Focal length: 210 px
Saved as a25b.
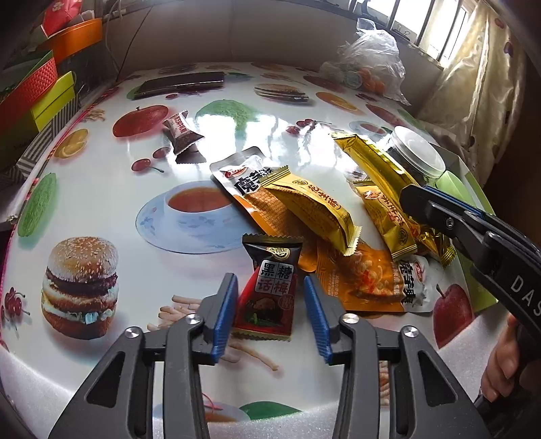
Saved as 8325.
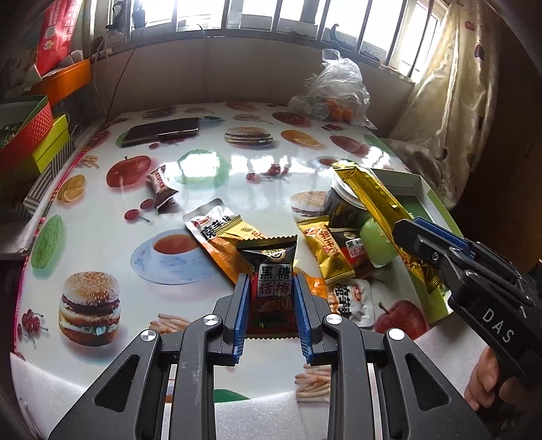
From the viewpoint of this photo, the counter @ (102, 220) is 8 in away.
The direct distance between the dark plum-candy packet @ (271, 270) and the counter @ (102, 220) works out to 9 in.
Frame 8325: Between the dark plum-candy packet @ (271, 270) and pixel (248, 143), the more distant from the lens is pixel (248, 143).
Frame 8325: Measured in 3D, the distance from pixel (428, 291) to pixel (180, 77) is 26 in.
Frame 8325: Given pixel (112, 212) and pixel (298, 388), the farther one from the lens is pixel (112, 212).
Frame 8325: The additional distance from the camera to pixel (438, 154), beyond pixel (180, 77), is 5 in.
